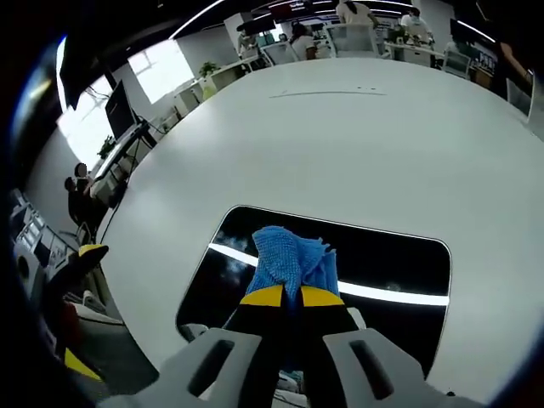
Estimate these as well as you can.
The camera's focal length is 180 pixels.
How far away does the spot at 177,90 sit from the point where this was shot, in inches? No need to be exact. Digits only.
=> 130
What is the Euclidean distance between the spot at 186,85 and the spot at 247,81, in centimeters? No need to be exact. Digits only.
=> 435
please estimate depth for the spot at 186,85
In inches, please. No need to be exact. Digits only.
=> 133
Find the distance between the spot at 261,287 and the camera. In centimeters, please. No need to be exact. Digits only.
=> 11
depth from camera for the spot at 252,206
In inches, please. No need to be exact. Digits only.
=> 8
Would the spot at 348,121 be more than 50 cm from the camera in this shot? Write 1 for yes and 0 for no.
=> 0
